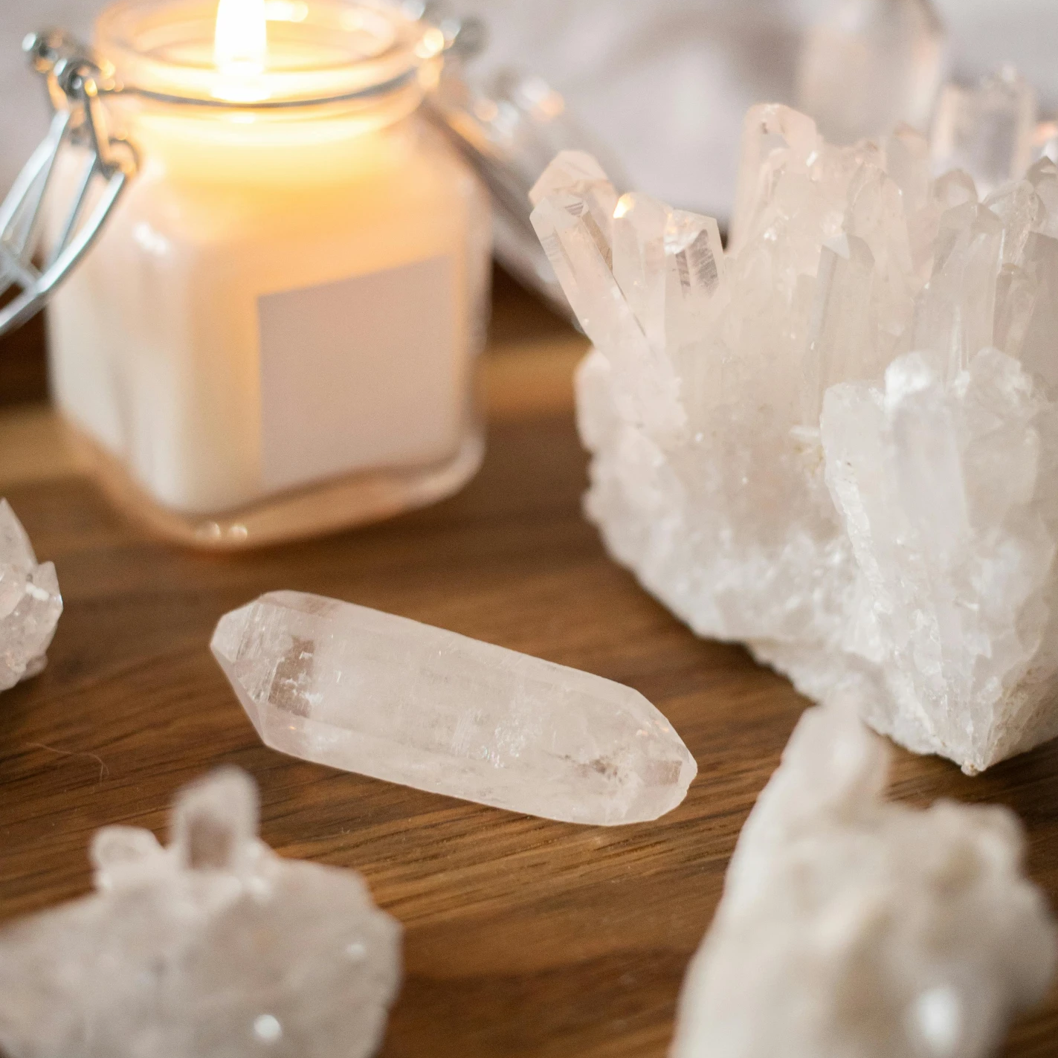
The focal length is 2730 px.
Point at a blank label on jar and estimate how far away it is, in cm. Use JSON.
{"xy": [358, 374], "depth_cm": 40.4}
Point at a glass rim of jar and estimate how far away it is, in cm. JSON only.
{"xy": [301, 45], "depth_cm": 42.6}
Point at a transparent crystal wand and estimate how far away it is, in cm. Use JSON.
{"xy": [449, 713], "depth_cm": 34.8}
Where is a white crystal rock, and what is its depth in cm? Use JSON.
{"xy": [839, 1001], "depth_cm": 28.8}
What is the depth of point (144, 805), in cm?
34.9
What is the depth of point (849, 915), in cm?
29.1
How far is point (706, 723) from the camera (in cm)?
37.1
